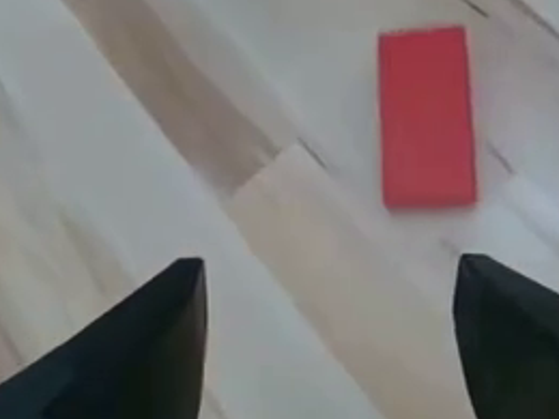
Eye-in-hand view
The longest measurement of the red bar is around 6 centimetres.
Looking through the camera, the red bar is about 23 centimetres away.
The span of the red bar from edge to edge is 3 centimetres.
